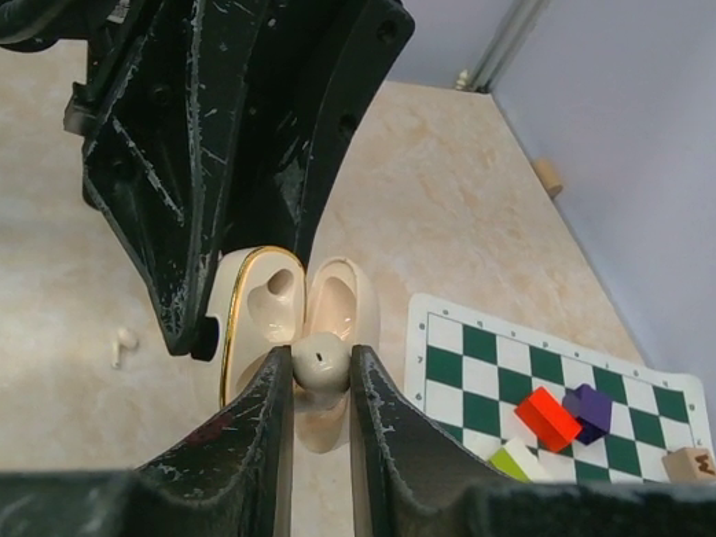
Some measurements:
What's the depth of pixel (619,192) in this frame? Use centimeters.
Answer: About 71.8 centimeters.
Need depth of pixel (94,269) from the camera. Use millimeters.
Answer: Close to 473 millimeters.
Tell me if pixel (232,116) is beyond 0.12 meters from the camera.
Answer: yep
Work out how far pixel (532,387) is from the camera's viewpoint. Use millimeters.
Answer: About 566 millimeters from the camera.
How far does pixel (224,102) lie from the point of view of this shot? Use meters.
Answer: It's 0.168 meters away.
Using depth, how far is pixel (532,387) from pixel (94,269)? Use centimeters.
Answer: Best guess: 40.5 centimeters.
